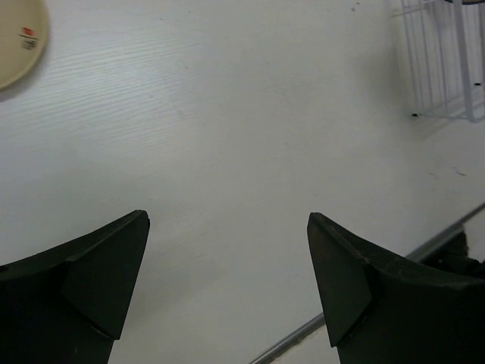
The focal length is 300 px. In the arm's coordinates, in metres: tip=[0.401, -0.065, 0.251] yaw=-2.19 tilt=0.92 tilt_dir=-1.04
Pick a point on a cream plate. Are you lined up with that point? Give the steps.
Cream plate: pixel (15, 42)
Going straight down, the gripper lands at: (141, 186)
Gap right in the image ≈ -0.117 m
Gap up in the image ≈ 0.145 m
Image right, in the arm's axes = (cos(yaw), sin(yaw)) = (cos(-2.19), sin(-2.19)) = (-0.580, -0.814)
Image up, in the arm's axes = (-sin(yaw), cos(yaw)) = (0.814, -0.580)
Move = gap right × image right + gap up × image up = -0.117 × (-0.580, -0.814) + 0.145 × (0.814, -0.580) = (0.186, 0.011) m
Goal = tip + move = (0.401, -0.065) + (0.186, 0.011) = (0.587, -0.054) m
Distance to move = √(0.186² + 0.011²) = 0.186 m
Lined up (within 0.02 m)? 0.186 ≥ 0.02, so no
